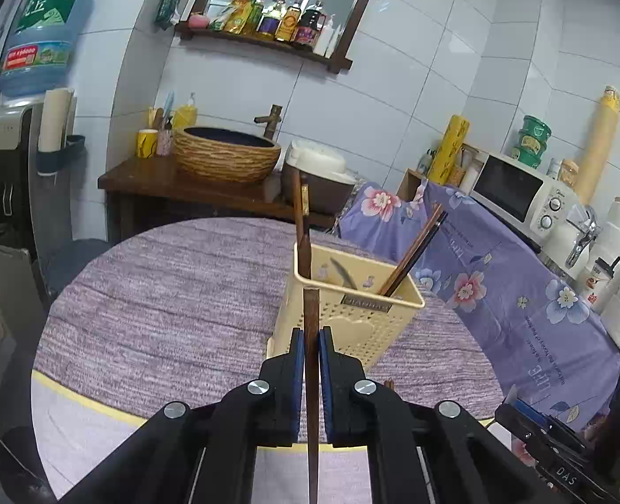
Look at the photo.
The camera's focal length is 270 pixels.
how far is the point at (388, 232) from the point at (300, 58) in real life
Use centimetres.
83.4
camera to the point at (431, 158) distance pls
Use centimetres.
123.3
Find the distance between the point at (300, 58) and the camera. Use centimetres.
95.7
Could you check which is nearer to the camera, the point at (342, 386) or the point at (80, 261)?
point at (342, 386)
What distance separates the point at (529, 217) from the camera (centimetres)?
72.2
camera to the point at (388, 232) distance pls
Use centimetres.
89.1
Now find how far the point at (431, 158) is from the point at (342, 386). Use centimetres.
141.1
